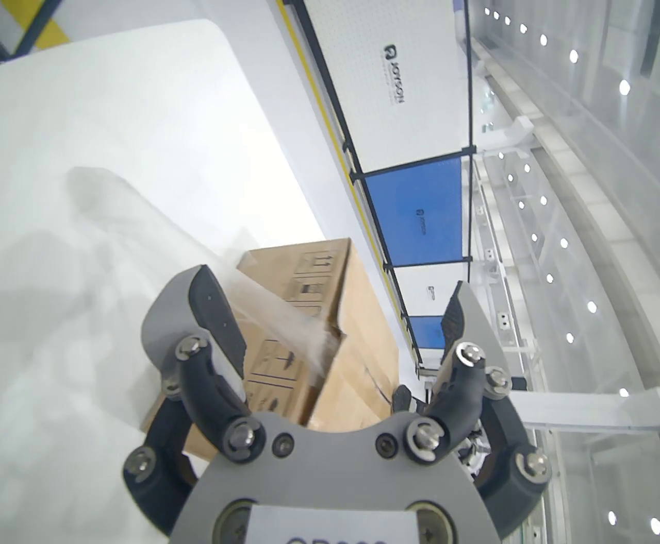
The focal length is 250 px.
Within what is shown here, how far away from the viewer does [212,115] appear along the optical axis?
316 mm

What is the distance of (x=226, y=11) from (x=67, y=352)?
1.63 m

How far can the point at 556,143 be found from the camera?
708.6 cm

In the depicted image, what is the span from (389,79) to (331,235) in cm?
127.3

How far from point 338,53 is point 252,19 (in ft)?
2.42

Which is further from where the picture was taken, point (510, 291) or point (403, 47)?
point (510, 291)

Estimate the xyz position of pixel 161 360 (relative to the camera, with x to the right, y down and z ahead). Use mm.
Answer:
(-61, 31, 83)

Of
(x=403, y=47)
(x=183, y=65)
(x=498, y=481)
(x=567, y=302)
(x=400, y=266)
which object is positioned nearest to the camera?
(x=498, y=481)

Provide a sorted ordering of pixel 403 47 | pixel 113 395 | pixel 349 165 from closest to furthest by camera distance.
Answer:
pixel 113 395 < pixel 403 47 < pixel 349 165

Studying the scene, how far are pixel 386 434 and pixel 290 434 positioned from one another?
0.03 meters

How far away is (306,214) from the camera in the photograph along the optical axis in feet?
1.71

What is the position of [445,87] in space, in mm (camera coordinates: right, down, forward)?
(818, -1402, 1794)

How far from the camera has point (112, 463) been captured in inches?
7.58

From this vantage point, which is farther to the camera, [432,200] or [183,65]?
[432,200]

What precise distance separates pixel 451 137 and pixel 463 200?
2.229ft

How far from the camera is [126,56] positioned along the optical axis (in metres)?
0.22

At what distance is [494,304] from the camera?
6.99 m

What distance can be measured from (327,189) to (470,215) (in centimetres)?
161.0

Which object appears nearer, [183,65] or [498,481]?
[498,481]

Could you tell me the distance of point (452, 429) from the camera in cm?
6.3

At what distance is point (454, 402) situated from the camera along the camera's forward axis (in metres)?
0.07

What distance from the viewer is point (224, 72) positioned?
335 millimetres

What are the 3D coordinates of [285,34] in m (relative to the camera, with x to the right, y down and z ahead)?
(-0.343, -1.589, 1.554)
